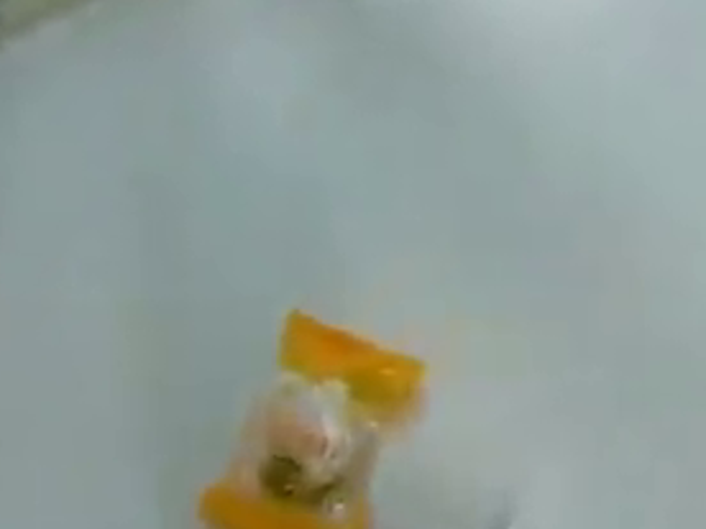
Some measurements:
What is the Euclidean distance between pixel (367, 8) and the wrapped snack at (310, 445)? ~27.0 cm
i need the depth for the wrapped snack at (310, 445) ~14.7 cm
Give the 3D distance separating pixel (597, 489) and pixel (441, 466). ~4.9 cm
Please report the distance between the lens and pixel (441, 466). ~15.4 cm
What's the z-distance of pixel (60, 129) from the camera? ~29.4 cm
